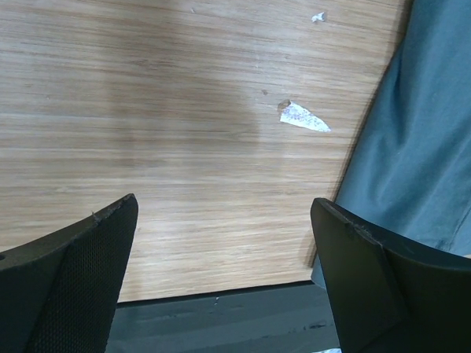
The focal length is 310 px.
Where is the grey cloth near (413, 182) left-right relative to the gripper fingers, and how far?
right 13.2 cm

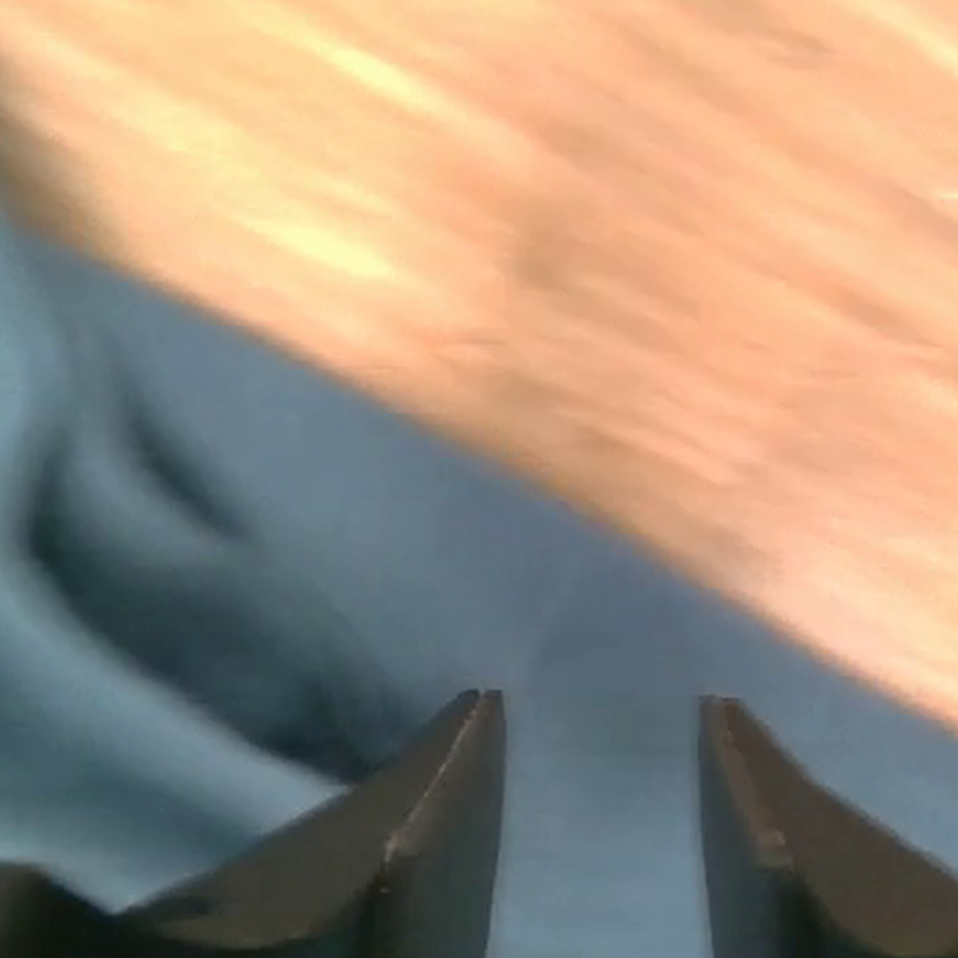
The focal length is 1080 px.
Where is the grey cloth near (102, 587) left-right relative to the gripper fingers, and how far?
left 7.3 cm

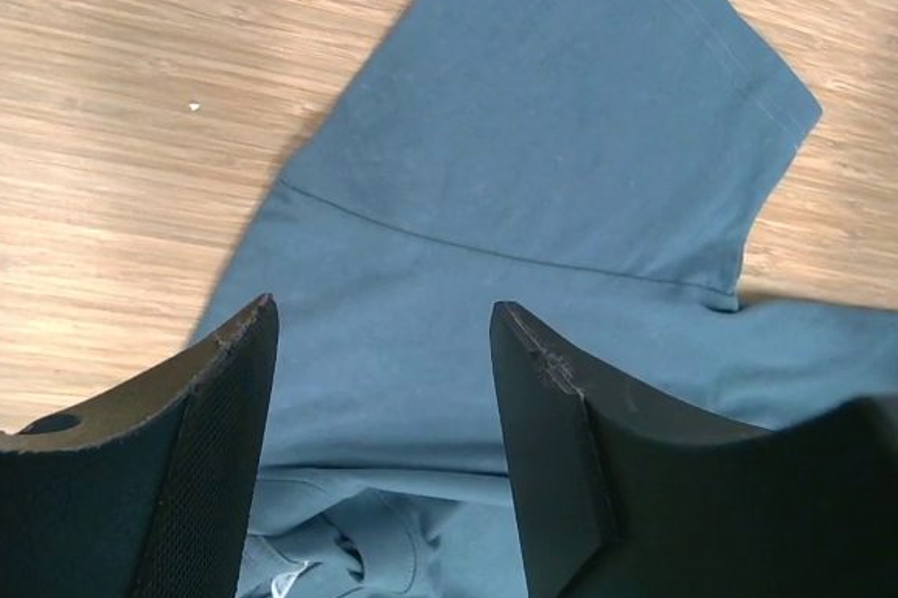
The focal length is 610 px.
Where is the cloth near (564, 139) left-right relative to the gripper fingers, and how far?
right 7.9 cm

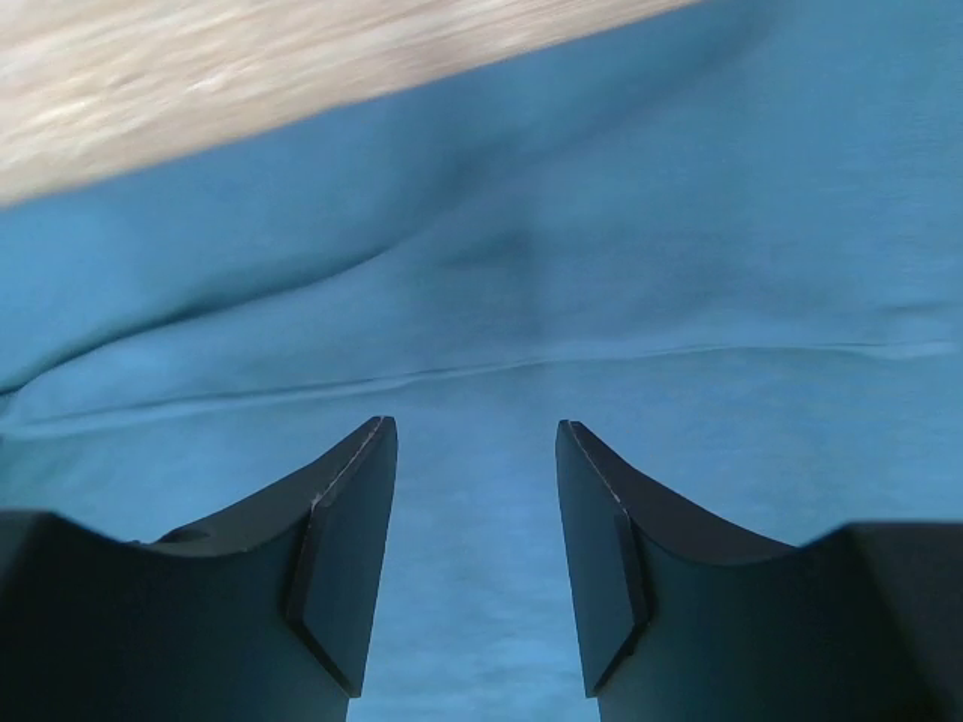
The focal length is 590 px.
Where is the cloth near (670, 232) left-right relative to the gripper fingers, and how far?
right 6.6 cm

